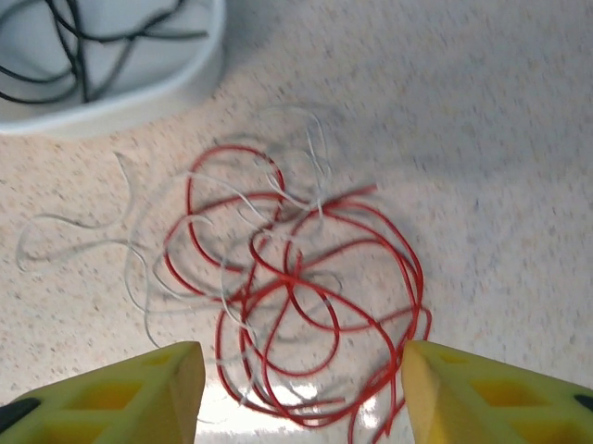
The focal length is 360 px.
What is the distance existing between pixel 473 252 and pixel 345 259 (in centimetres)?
9.3

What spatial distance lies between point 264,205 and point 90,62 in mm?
156

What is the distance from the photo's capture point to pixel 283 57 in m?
0.257

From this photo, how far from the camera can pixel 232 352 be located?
9.83 inches

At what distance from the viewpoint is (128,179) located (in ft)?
0.822

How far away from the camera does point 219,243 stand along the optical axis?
251mm

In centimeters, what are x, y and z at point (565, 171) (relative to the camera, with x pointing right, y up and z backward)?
(19.5, 4.0, -26.2)

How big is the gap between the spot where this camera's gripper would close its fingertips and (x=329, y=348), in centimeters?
16.8

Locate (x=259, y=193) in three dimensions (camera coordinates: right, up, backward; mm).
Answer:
(-26, 22, -253)

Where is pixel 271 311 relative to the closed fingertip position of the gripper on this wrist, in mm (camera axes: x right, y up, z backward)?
(-19, -25, -158)

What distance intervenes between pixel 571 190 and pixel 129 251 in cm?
31.9

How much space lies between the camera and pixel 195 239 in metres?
0.245

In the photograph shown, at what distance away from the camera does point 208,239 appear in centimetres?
25.1

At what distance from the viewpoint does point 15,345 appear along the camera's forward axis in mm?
245

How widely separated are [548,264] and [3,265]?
0.384m

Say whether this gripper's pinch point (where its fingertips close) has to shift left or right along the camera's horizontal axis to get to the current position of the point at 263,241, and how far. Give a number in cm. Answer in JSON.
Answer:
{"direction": "left", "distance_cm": 2.5}

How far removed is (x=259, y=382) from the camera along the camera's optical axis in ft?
0.817

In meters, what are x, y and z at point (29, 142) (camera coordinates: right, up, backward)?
(-0.187, 0.058, -0.249)

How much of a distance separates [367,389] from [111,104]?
0.237m

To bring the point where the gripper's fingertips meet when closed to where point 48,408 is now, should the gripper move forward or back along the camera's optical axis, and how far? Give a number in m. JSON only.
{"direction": "back", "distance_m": 0.031}

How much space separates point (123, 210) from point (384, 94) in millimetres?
201

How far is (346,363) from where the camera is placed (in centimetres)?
25.2
